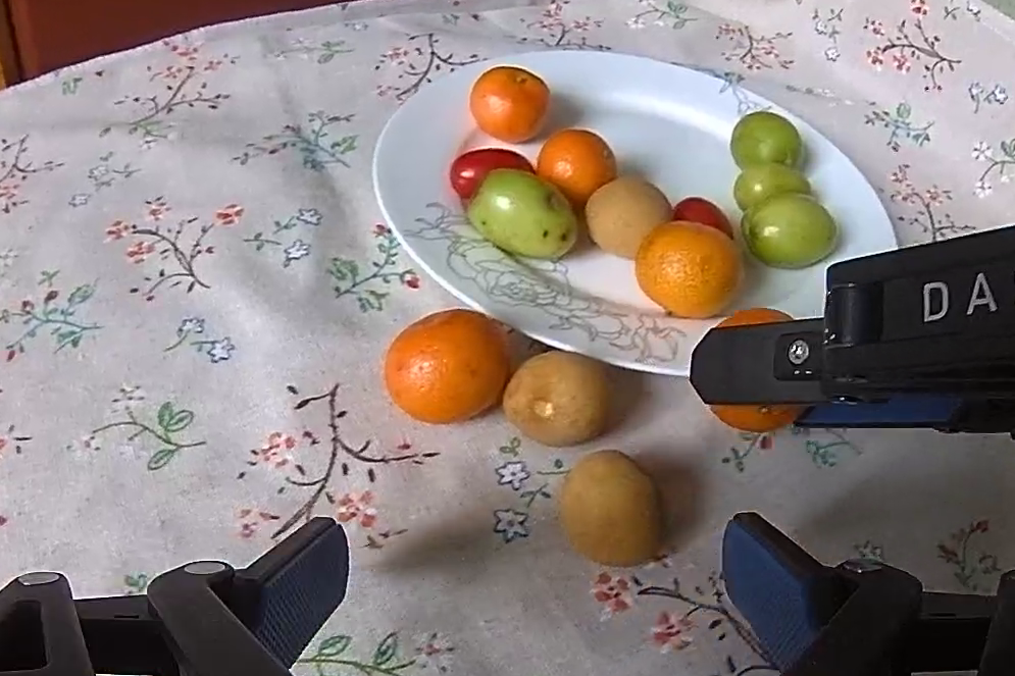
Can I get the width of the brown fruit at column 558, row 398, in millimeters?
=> 28 millimeters.
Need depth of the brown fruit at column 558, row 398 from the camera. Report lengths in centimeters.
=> 20 centimeters.
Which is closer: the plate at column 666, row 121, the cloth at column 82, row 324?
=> The cloth.
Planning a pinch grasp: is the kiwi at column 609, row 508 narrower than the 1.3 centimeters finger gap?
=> No.
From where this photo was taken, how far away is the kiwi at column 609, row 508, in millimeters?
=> 180 millimeters.
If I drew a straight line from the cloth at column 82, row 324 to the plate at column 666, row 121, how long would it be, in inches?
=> 10 inches.
